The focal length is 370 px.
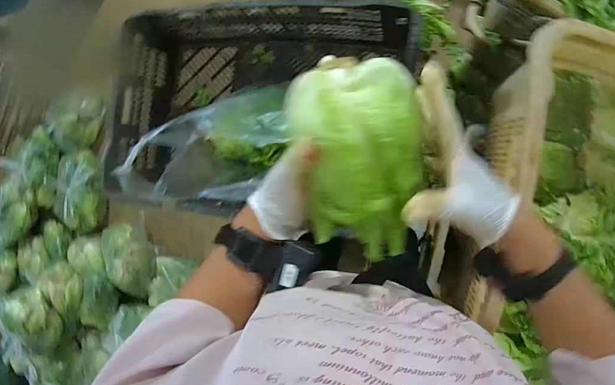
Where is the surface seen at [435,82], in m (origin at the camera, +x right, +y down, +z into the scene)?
(0.110, -0.098, 0.299)

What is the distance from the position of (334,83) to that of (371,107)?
0.116 feet

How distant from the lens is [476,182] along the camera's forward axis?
0.295m

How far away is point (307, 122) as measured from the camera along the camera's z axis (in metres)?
0.298

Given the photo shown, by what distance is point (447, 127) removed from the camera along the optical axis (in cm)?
30.1

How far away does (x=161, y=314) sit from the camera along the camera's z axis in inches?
12.87

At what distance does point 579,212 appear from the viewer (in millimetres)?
493

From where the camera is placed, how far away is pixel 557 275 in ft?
0.898

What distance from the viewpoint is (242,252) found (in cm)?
36.5

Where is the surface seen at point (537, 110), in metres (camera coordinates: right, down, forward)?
(0.285, -0.109, 0.388)

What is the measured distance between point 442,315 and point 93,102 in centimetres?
168.0

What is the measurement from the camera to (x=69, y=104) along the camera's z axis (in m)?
1.405

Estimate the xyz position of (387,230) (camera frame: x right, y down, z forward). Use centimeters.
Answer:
(7.3, 3.4, 32.9)

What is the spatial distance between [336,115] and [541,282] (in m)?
0.235

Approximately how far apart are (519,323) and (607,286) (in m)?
0.167

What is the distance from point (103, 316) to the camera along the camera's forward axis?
129.5 cm

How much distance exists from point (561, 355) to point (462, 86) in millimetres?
1039
